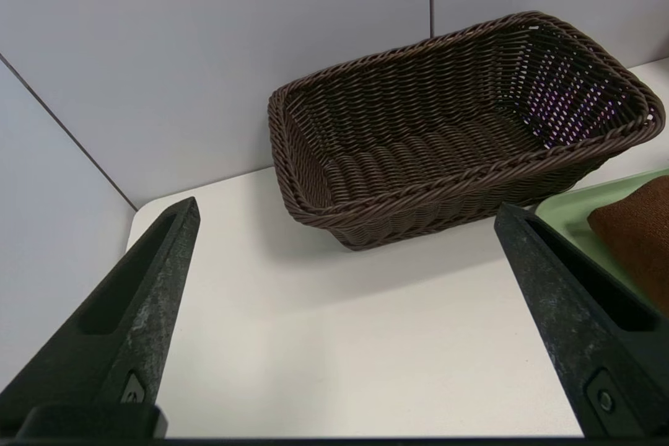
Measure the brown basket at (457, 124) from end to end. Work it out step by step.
True size ~ 29.6 cm
Endpoints: (278, 179), (635, 76)
Apparent size = sqrt((635 - 278)**2 + (179 - 76)**2) = 372 px
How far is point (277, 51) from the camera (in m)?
0.400
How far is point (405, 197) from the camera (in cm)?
29.4
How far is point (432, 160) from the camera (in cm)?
43.2
